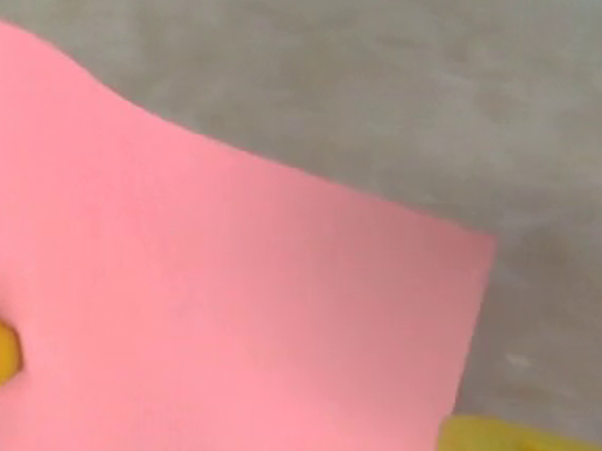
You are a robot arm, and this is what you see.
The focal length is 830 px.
What's the straight distance from point <175, 68> over to point <328, 49>, in meters? -> 0.120 metres
What is the depth value of point <7, 437>, in meters? -> 0.232 metres
Of the two, point <596, 154> and point <40, 441>, which is closest to the camera? -> point <40, 441>
So how far away from us is point <328, 49> in this picture, in meters? -> 0.428 metres
